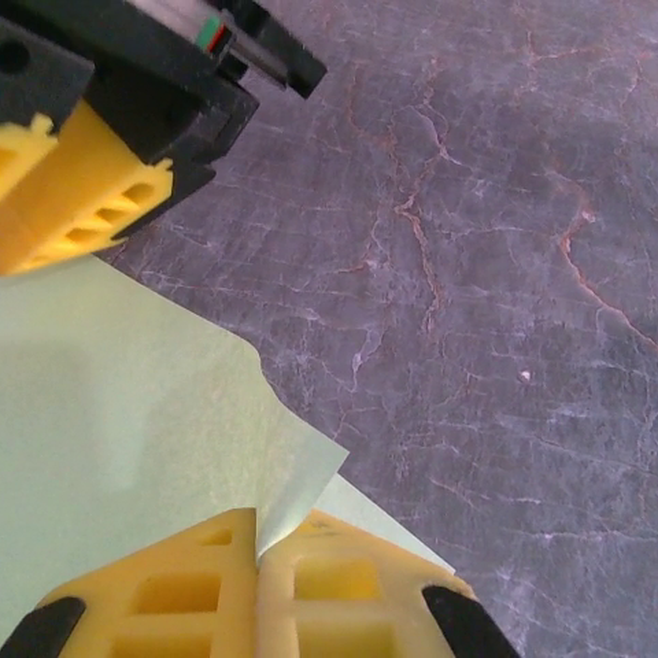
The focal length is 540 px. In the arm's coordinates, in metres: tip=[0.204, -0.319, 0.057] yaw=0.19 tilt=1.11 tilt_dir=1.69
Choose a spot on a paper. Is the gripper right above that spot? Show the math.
Paper: pixel (34, 425)
Where the gripper would land: (243, 589)
Offset right in the image ≈ -0.060 m
Offset up in the image ≈ 0.040 m
Image right, in the arm's axes = (cos(yaw), sin(yaw)) = (cos(0.19), sin(0.19)) = (0.982, 0.189)
Image up, in the arm's axes = (-sin(yaw), cos(yaw)) = (-0.189, 0.982)
Move = offset right × image right + offset up × image up = -0.060 × (0.982, 0.189) + 0.040 × (-0.189, 0.982) = (-0.066, 0.028) m
Target = tip + move = (0.204, -0.319) + (-0.066, 0.028) = (0.138, -0.291) m
Length of the move = √((-0.066)² + 0.028²) = 0.072 m
Lined up (within 0.02 m)? 0.072 ≥ 0.02, so no
